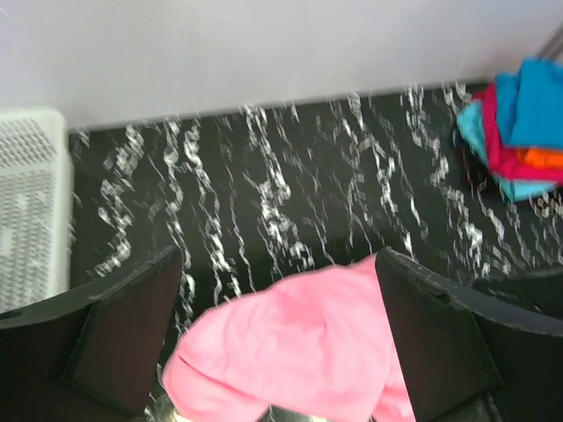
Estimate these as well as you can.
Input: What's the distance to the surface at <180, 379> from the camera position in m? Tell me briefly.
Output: Maybe 0.452 metres.
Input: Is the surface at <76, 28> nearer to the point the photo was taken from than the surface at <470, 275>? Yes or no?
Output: yes
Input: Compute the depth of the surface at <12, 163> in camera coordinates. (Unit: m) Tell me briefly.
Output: Its depth is about 0.589 metres.
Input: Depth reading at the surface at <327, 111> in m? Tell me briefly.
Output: Approximately 0.706 metres.
